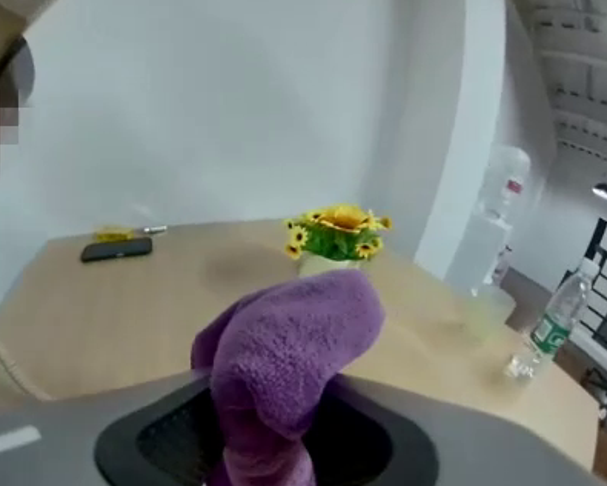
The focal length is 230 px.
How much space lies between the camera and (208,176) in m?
0.652

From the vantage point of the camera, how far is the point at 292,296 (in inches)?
3.66

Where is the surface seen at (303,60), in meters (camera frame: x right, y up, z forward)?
(0.016, 0.596, 0.662)

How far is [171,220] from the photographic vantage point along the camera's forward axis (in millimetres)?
637

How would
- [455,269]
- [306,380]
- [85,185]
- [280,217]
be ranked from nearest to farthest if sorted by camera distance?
[306,380] < [85,185] < [280,217] < [455,269]

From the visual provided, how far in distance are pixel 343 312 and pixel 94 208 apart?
0.728 m

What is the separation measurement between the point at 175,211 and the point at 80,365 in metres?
0.521

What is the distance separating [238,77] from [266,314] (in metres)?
0.734

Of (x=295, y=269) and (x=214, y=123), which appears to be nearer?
(x=295, y=269)

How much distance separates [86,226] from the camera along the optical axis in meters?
0.493

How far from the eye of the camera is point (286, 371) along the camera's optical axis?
73mm

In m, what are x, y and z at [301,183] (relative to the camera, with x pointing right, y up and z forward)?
(-0.004, 0.218, 0.848)

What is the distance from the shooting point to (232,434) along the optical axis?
74 millimetres

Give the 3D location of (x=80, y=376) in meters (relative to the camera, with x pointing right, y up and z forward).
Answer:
(-0.271, -0.164, 0.181)

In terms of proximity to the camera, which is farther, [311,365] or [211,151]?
[211,151]

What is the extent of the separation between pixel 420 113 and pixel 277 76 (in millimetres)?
639

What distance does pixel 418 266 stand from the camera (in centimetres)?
65.7

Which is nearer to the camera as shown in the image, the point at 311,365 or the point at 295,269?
the point at 311,365

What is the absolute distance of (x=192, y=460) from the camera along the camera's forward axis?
0.200 feet

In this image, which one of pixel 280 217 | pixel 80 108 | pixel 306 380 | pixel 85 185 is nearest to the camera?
pixel 306 380

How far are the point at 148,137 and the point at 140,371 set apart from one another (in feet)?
1.904

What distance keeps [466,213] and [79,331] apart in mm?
1609

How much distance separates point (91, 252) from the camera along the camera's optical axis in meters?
0.401
